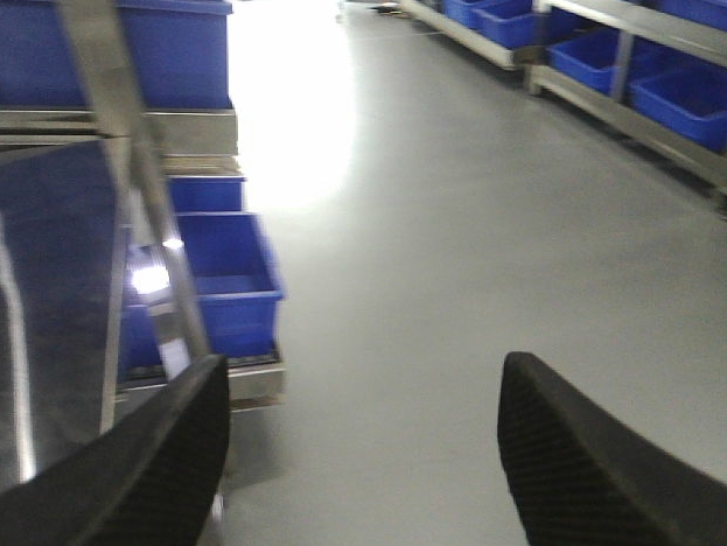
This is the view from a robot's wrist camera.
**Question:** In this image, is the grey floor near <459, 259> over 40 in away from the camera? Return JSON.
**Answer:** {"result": true}

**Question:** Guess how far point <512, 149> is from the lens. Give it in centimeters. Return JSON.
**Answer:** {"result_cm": 258.4}

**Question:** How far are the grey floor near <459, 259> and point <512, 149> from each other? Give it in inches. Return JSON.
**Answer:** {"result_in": 36.1}

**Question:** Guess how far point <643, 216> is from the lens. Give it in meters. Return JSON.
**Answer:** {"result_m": 2.106}

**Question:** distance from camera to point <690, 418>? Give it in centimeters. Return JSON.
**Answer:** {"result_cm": 137.4}

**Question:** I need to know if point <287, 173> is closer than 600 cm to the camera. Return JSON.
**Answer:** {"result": true}

